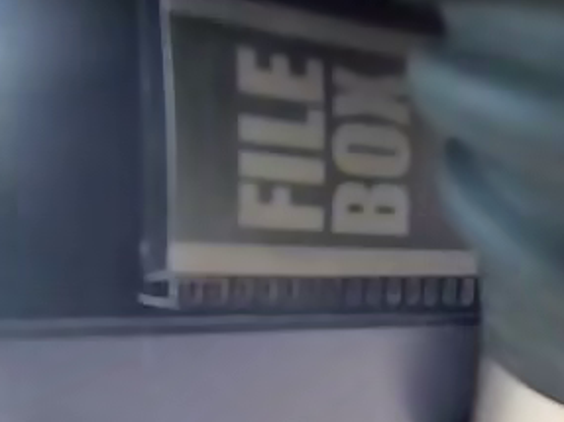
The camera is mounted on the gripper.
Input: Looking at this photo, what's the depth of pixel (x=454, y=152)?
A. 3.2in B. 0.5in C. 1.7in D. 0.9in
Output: A. 3.2in
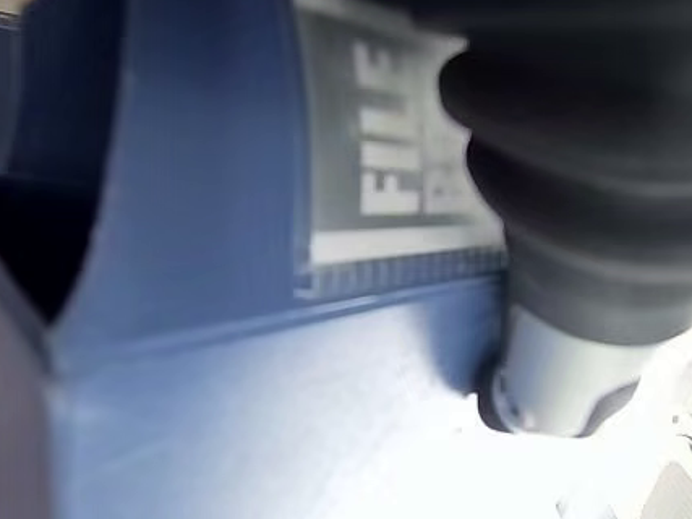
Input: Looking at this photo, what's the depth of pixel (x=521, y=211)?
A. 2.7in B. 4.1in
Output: A. 2.7in
